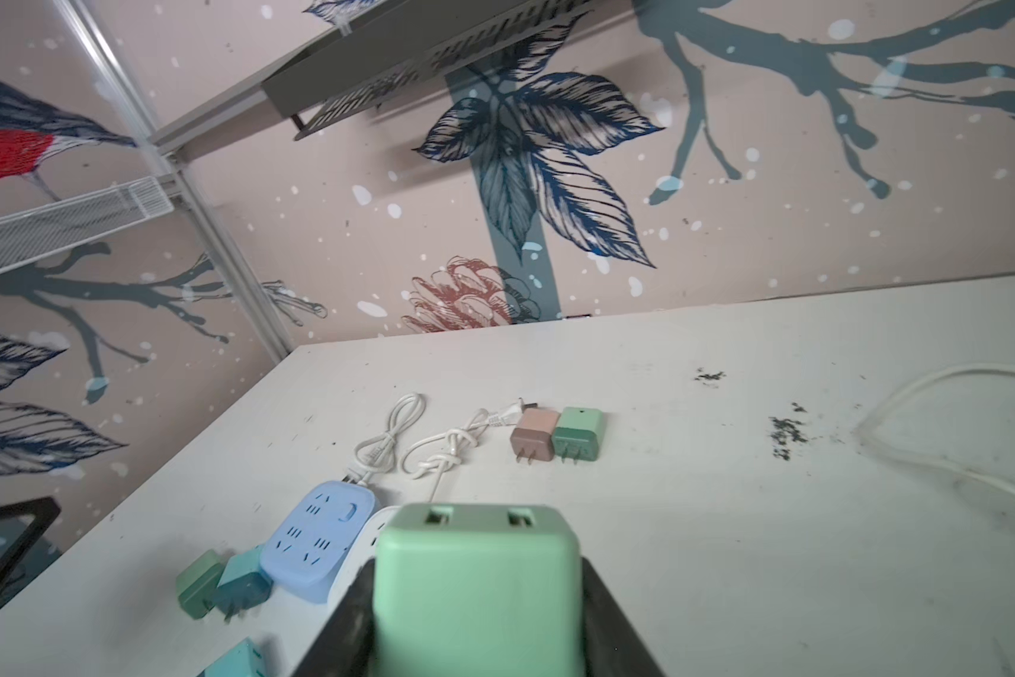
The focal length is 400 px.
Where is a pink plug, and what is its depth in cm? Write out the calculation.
Pixel: (533, 439)
Edge pixels: (530, 460), (537, 407)
Apparent size = sqrt((537 - 530)^2 + (460 - 407)^2) = 53 px
Actual size: about 5.3 cm
Distance from the camera = focal length * actual size / apparent size = 400 * 5.3 / 53 = 40.0 cm
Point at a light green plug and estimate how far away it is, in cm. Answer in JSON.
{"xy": [475, 606], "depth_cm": 7.3}
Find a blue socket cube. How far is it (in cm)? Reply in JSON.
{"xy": [317, 548], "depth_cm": 36.0}
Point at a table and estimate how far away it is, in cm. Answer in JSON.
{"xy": [741, 554], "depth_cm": 27.7}
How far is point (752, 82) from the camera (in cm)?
42.4
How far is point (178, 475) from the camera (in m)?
0.601
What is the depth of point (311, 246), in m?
0.751
